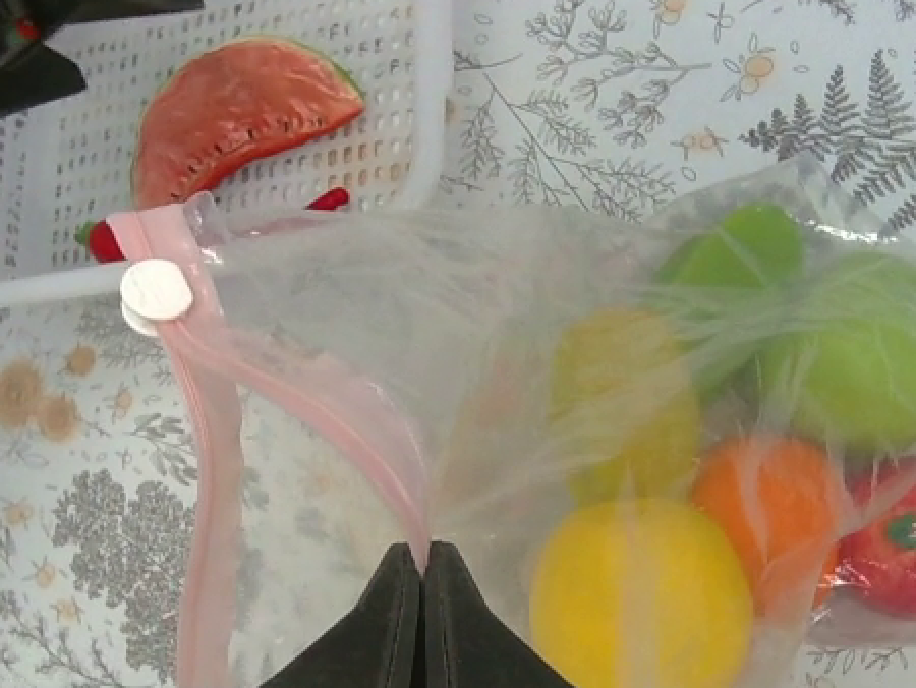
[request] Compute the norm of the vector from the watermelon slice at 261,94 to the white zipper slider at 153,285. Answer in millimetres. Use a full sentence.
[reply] The 3D distance between the watermelon slice at 261,94 and the white zipper slider at 153,285 comes to 316 millimeters.
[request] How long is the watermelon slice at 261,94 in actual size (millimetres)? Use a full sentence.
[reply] In real life, the watermelon slice at 261,94 is about 126 millimeters long.
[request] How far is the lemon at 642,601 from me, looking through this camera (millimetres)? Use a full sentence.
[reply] In camera coordinates, the lemon at 642,601 has a depth of 269 millimeters.
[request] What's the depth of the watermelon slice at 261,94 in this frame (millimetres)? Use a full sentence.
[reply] The watermelon slice at 261,94 sits 438 millimeters from the camera.
